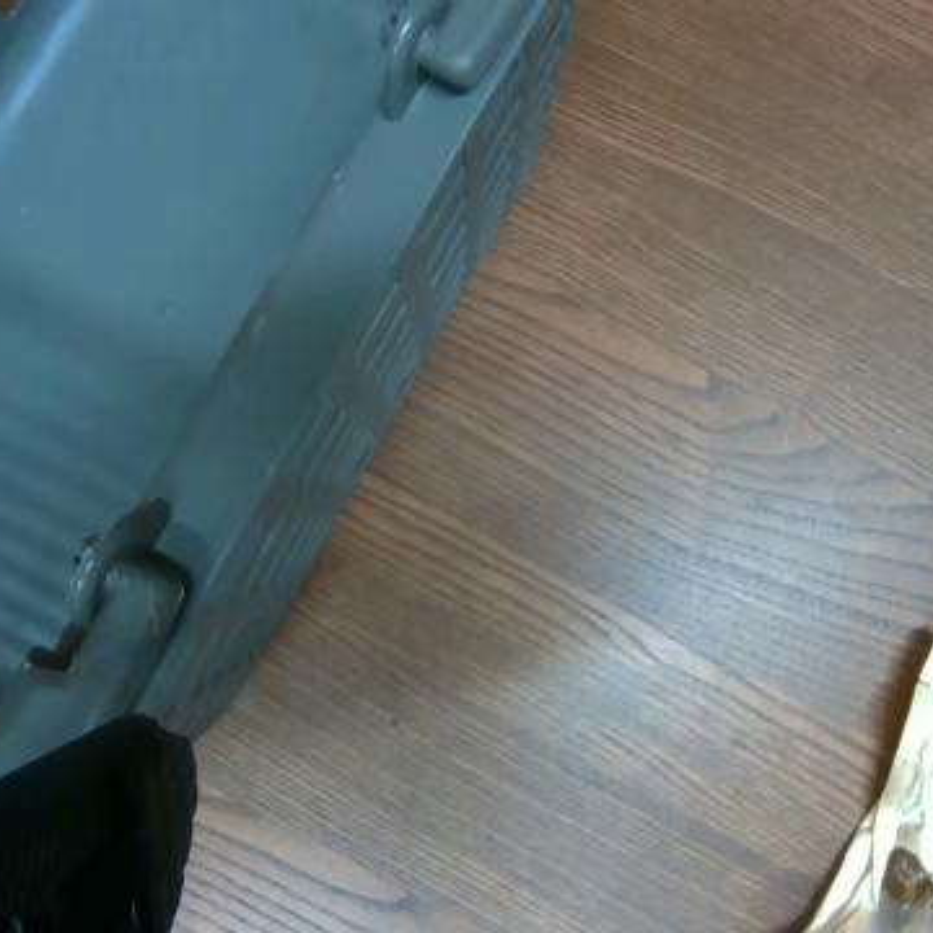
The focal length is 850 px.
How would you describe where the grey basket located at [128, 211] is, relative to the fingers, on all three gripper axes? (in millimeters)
Left by 219 mm / up by 7 mm / forward by 343 mm
